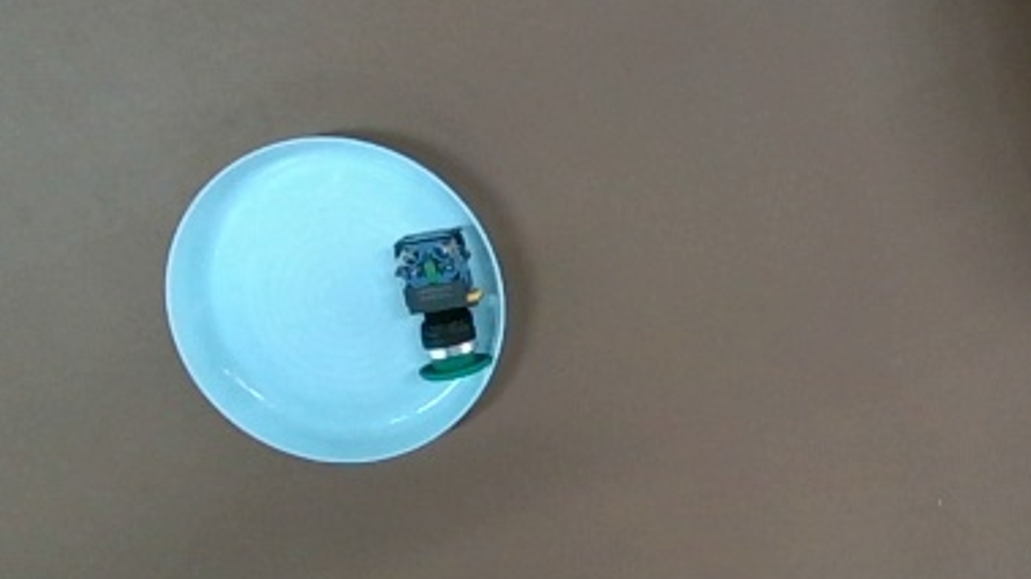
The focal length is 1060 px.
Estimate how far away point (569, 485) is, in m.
0.617
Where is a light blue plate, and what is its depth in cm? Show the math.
Pixel: (297, 338)
Opposite edges: (335, 139), (335, 460)
Size in pixels = 460 − 139 = 321 px
Actual size ≈ 18.2 cm
Distance = focal length × actual size / size in pixels = 1060 × 18.2 / 321 = 60.1 cm
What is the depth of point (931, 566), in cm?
62.9
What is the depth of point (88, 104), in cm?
56.5
